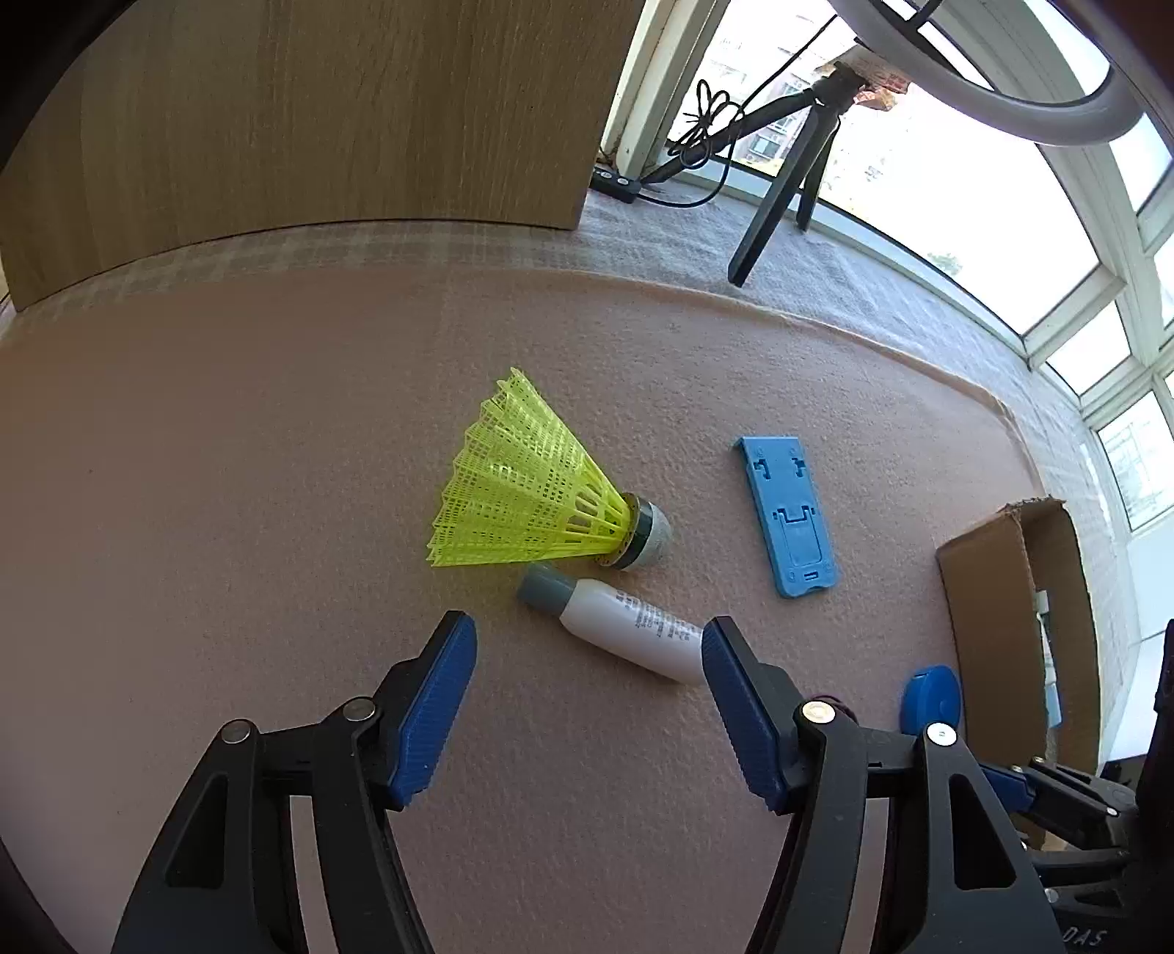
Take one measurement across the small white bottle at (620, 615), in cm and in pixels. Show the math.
Physical span ≈ 2.0 cm
Edge pixels: (605, 650), (629, 595)
Span in pixels = √((629 − 605)² + (650 − 595)²) = 60 px
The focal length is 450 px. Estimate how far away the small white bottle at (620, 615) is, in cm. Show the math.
Depth = focal length × physical span ÷ span in pixels = 450 × 2.0 ÷ 60 = 15.0 cm
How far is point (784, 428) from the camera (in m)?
0.22
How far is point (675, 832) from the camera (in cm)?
13.0
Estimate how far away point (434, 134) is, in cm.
18.0
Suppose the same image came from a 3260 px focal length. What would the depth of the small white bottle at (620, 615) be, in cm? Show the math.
Depth = focal length × physical span ÷ span in pixels = 3260 × 2.0 ÷ 60 = 108.7 cm
